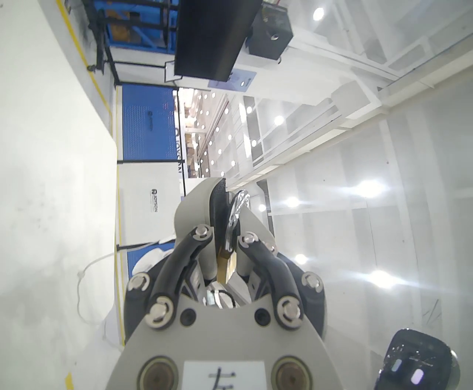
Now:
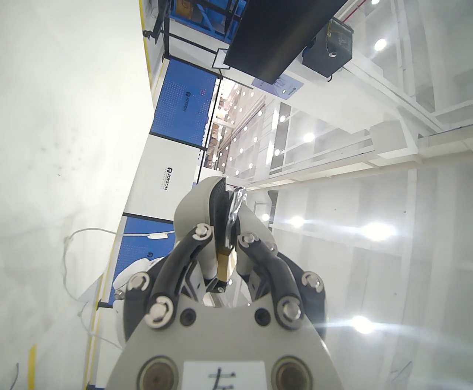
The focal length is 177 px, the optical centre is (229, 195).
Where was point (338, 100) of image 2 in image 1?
[293, 78]
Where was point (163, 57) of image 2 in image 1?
[115, 84]
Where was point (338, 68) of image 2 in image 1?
[283, 48]
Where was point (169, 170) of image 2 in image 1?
[154, 191]
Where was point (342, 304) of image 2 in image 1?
[358, 267]
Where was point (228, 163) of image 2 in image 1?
[211, 167]
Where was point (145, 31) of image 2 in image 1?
[88, 66]
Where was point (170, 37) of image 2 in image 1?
[116, 64]
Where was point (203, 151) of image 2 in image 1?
[181, 164]
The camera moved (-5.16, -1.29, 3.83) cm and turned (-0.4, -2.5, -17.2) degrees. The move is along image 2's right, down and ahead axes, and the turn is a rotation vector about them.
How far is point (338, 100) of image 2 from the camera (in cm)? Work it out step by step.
Same point in image 1: (293, 78)
Lens distortion: small
Without the rotation = (293, 78) rotated by (0.4, 2.5, 17.2) degrees = (335, 100)
Disparity in x = 335 - 338 = -3 px, too small to triangulate
Depth ≈ 359.1 cm
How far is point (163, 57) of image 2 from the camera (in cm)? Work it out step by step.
Same point in image 1: (115, 84)
Lens distortion: too large to triangulate
Depth ≈ 311.3 cm
